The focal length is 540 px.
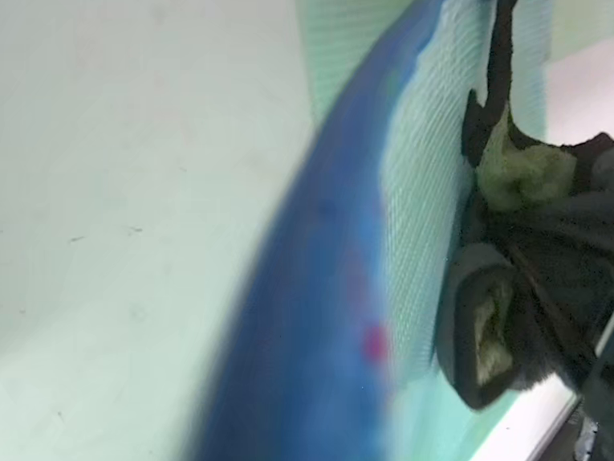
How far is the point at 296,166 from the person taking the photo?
0.570ft

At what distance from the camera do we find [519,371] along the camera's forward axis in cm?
23.8

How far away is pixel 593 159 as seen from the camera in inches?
8.74

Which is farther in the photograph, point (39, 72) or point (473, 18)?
point (473, 18)

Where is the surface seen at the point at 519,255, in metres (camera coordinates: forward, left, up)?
(0.233, -0.094, -0.011)

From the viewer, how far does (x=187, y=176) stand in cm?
14.8

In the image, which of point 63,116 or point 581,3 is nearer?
point 63,116

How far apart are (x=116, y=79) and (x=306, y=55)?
0.203 feet

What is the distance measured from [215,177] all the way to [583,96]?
28.6 centimetres

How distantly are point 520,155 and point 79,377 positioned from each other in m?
0.195

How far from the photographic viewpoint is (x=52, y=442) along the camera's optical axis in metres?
0.131

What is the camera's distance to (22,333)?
12.3 centimetres

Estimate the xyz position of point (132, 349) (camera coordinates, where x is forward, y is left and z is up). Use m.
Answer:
(0.142, 0.046, -0.030)

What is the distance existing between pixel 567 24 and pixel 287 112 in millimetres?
227

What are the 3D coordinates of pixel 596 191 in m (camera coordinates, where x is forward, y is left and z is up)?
(0.217, -0.119, 0.015)

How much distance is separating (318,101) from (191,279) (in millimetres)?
68

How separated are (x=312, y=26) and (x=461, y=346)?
0.139 m

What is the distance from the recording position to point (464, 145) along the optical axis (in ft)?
0.793

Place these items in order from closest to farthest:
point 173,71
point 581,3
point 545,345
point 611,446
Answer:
point 173,71 < point 611,446 < point 545,345 < point 581,3

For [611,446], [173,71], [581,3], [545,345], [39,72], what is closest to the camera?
[39,72]

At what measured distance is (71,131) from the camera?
0.414 feet

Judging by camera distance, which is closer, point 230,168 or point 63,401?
point 63,401

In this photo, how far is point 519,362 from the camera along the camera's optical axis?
23.7 centimetres
